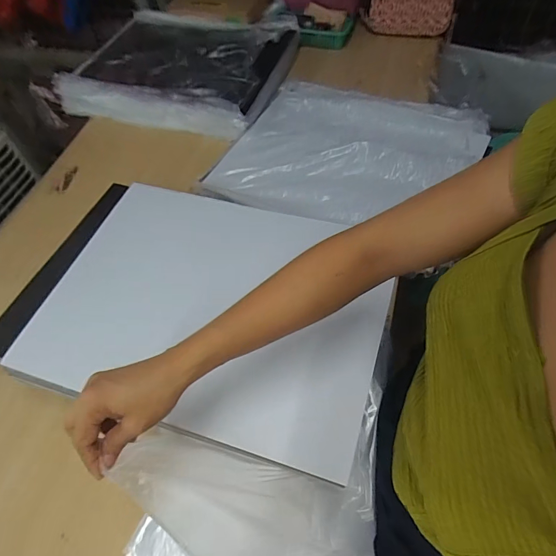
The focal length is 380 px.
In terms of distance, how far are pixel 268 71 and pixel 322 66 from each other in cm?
23.3

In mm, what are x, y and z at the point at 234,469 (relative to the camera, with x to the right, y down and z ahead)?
(-49, 219, 417)

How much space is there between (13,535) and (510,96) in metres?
1.790

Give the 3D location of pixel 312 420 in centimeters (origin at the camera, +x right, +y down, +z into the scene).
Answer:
(4.5, 18.7, 48.1)

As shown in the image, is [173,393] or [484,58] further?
[484,58]

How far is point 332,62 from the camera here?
4.100 ft

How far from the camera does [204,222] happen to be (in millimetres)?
691

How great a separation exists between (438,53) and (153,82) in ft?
2.928

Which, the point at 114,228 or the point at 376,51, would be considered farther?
the point at 376,51

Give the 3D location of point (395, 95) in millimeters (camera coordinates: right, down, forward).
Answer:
(392, -604, 1291)

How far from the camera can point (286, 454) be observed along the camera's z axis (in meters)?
0.453

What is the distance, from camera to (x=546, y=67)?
1326mm

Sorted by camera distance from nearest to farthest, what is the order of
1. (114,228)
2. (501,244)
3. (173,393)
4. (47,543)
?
(501,244) → (173,393) → (47,543) → (114,228)

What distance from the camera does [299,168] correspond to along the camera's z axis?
0.866 m

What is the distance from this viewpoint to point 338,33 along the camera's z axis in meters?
1.256

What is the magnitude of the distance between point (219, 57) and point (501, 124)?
1061mm

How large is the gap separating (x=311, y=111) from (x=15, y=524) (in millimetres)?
1012

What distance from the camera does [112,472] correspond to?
13.41 inches

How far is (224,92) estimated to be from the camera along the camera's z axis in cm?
102.3

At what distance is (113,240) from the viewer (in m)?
0.663

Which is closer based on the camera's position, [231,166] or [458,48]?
[231,166]

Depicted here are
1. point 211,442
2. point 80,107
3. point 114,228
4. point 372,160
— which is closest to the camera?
point 211,442

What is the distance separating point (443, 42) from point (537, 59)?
1.148 ft
